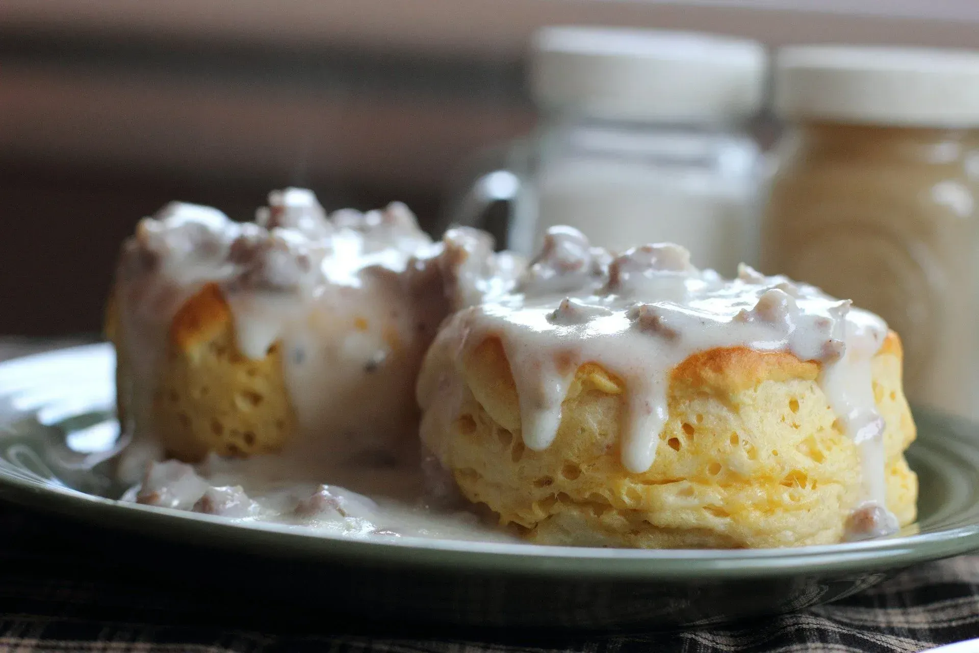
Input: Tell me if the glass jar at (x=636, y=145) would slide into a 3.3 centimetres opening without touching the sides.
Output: No.
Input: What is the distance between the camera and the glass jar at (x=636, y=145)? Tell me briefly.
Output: About 44.5 centimetres.
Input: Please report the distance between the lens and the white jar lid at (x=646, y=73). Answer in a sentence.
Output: That's 41.9 centimetres.
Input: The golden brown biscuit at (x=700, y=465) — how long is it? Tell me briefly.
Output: Around 7.1 centimetres, longest side.
